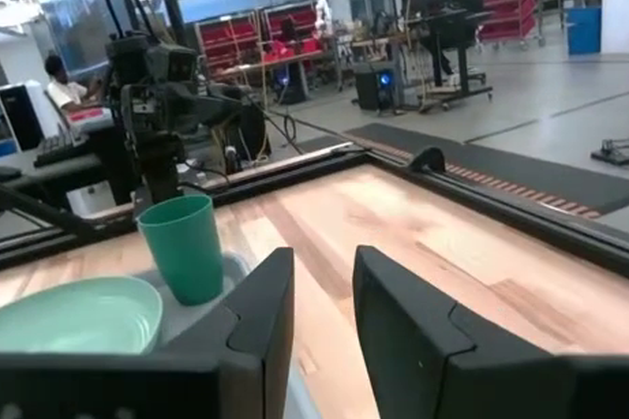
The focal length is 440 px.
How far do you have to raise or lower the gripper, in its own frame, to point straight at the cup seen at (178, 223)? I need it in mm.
The TCP, moving up or down in the tool frame to center on the cup seen at (178, 223), needs to go 129 mm down.
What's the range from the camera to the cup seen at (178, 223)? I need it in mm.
The camera is separated from the cup seen at (178, 223) by 441 mm.
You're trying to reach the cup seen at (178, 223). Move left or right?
From the hand's current position, the cup seen at (178, 223) is to the left.
